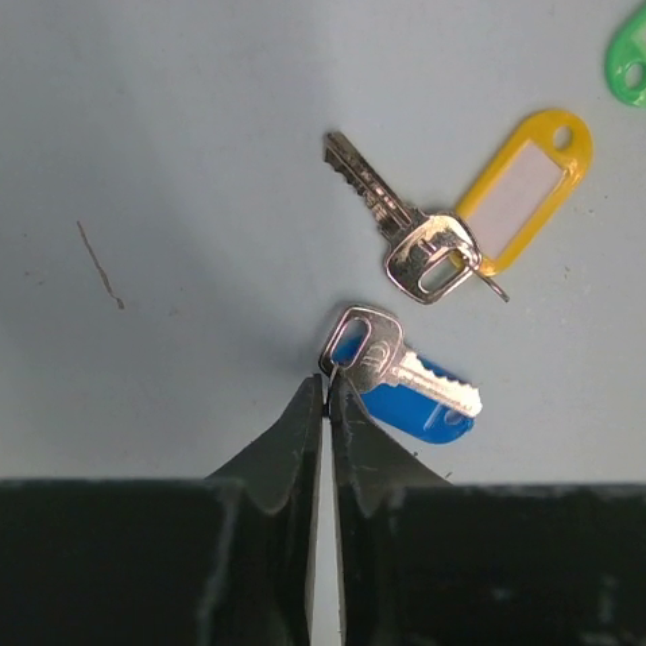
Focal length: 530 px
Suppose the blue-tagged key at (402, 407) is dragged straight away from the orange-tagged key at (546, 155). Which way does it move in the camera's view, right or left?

left

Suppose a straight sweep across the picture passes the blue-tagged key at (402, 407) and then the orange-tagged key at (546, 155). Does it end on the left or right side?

right

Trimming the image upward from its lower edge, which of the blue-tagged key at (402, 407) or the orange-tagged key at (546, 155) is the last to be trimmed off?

the orange-tagged key

